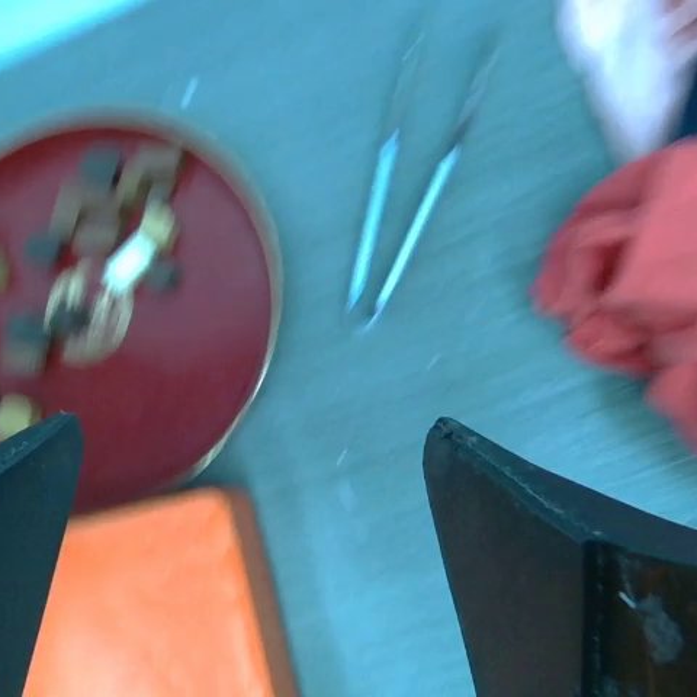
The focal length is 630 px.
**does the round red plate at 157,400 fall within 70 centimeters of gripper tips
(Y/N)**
Y

